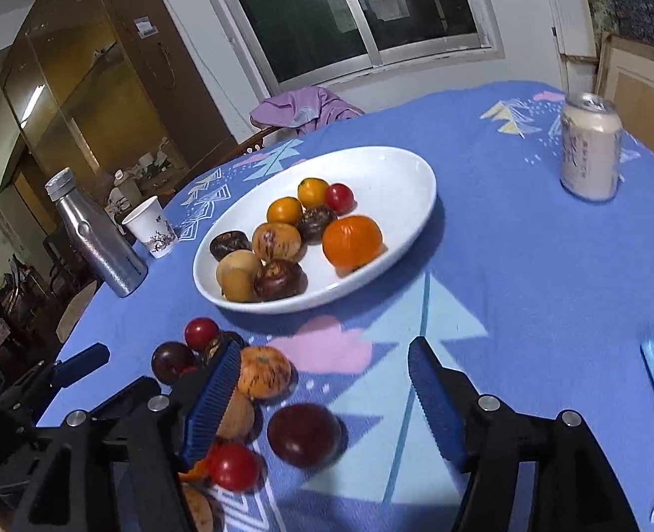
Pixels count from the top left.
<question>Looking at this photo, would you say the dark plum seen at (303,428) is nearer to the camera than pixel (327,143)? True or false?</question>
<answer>True.</answer>
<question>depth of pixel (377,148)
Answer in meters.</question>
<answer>0.342m.</answer>
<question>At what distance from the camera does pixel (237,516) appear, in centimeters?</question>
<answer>13.5cm.</answer>
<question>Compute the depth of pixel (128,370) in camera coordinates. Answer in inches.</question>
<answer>10.6in.</answer>
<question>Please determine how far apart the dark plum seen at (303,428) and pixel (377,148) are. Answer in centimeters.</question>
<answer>30.8cm.</answer>
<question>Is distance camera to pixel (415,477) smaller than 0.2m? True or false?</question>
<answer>True.</answer>
